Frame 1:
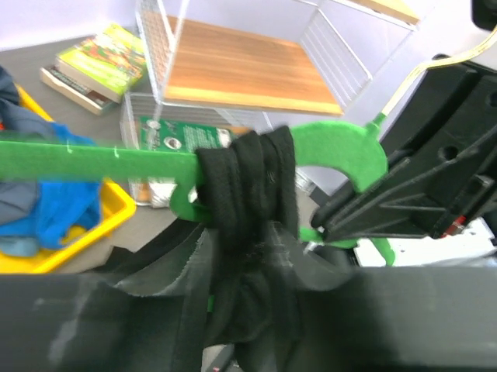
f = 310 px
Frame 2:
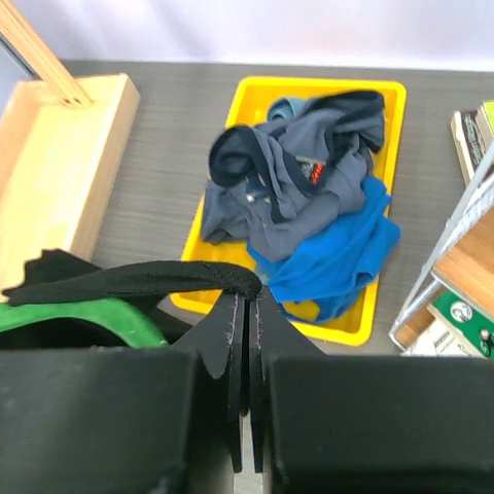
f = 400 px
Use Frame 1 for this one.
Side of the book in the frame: left.
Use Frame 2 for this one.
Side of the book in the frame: right.
